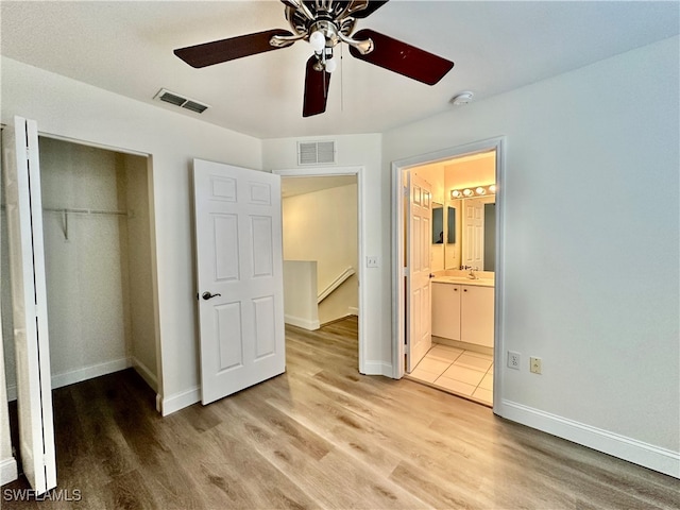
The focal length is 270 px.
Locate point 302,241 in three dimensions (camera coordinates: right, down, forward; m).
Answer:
(-0.76, -0.27, 5.50)

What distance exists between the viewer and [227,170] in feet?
7.63

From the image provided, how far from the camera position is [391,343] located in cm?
265

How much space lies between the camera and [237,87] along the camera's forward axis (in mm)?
1824

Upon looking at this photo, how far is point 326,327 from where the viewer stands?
4.22 meters

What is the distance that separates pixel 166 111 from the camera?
2115mm

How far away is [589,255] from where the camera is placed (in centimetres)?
171

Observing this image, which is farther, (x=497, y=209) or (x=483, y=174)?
(x=483, y=174)

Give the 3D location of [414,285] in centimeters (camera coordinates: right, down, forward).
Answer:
(75, 31, 276)

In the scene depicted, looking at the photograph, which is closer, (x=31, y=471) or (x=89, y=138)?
(x=31, y=471)

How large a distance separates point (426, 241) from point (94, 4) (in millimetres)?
2939

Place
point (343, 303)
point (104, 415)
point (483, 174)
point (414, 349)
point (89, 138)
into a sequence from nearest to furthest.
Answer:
point (89, 138)
point (104, 415)
point (414, 349)
point (483, 174)
point (343, 303)

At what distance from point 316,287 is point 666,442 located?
136 inches

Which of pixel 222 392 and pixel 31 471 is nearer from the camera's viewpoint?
pixel 31 471

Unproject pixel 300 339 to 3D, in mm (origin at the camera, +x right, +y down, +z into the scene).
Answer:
(-541, 1147, 3723)

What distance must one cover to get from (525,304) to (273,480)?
1.96 meters

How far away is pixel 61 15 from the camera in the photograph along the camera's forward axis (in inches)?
48.7

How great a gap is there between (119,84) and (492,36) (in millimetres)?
2231

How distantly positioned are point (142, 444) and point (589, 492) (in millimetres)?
2610

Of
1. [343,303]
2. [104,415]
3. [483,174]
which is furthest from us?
[343,303]

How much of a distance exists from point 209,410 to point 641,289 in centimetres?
300

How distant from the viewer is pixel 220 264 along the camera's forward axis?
230 centimetres

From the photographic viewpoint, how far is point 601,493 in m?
1.41
